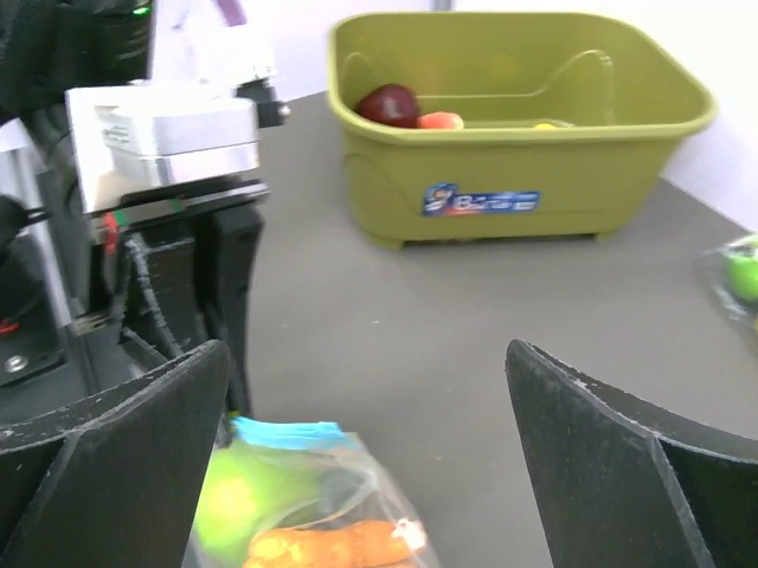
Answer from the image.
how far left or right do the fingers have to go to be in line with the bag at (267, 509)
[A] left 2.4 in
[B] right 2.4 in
[A]
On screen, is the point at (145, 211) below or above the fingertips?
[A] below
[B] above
[B]
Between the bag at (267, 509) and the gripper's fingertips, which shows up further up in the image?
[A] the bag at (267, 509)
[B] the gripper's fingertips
[B]
